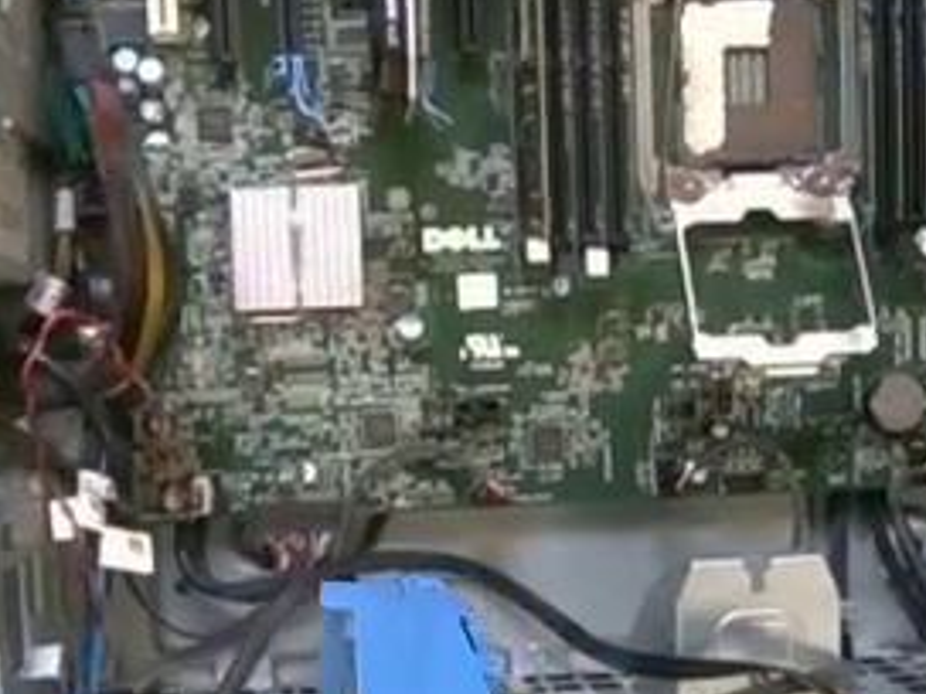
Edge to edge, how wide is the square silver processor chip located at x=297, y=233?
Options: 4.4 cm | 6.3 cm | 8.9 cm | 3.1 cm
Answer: 4.4 cm
